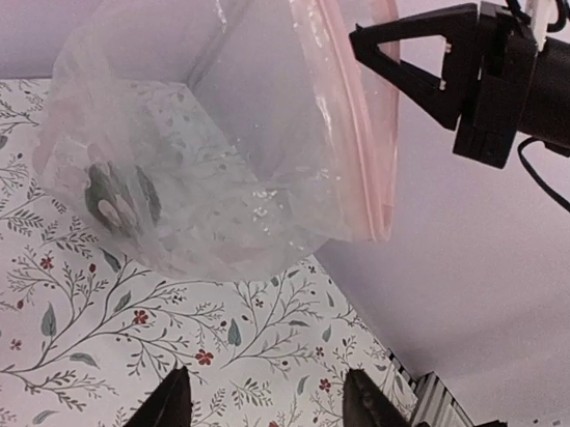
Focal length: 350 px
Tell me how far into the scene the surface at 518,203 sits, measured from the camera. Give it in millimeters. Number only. 427
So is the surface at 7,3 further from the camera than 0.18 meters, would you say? Yes
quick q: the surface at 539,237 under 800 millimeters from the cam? Yes
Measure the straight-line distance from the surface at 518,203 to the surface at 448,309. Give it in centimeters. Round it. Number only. 20
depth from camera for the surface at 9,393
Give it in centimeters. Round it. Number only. 19
